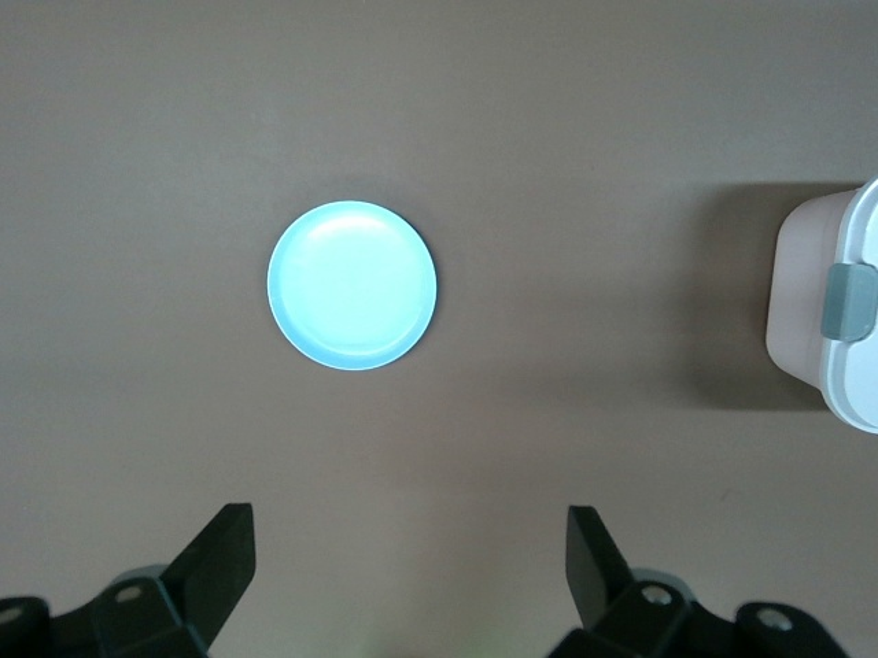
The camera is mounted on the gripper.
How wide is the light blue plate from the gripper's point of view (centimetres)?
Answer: Looks like 18.5 cm.
